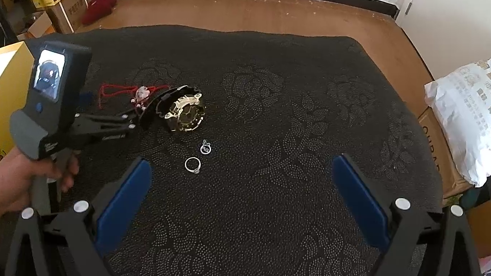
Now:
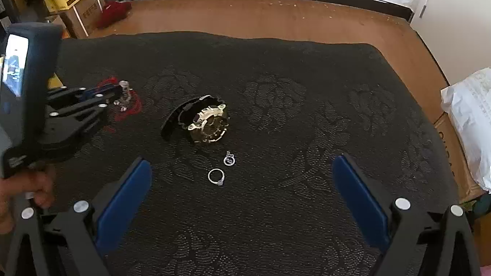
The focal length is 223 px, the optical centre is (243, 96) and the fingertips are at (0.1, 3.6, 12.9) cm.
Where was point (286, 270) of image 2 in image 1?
[264, 259]
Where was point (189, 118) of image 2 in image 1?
[166, 107]
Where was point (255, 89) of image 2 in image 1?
[232, 80]
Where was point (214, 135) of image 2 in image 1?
[191, 124]
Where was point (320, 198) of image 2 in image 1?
[297, 187]
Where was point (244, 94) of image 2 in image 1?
[222, 85]
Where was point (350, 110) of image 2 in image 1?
[327, 100]
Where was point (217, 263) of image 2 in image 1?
[195, 251]
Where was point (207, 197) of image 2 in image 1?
[184, 185]
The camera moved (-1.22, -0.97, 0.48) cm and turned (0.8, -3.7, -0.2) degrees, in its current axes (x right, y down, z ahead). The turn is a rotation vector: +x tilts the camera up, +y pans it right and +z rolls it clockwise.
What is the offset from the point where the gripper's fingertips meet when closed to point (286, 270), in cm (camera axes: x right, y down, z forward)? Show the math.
In image 1: (264, 259)
Lens distortion: too large to triangulate
Depth by eye ≈ 17.9 cm
Right of the camera ≈ 4.5 cm
Down from the camera ≈ 18.4 cm
Offset = (right, down, depth) - fingertips = (4.5, 18.4, 17.9) - (0.1, 3.6, 12.9) = (4.4, 14.8, 5.0) cm
Is that point where the fingertips would close? no
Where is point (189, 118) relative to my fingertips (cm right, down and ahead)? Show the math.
In image 1: (166, 107)
Lens distortion: small
With the camera's turn undone = (166, 107) rotated by (-0.8, 3.7, 0.2) degrees = (182, 110)
Shift in y = 110 - 118 = -8 px, too small to triangulate
Depth by eye ≈ 28.2 cm
Right of the camera ≈ -7.1 cm
Down from the camera ≈ 2.8 cm
Offset = (right, down, depth) - fingertips = (-7.1, 2.8, 28.2) - (0.1, 3.6, 12.9) = (-7.2, -0.8, 15.3) cm
Is that point where the fingertips would close? no
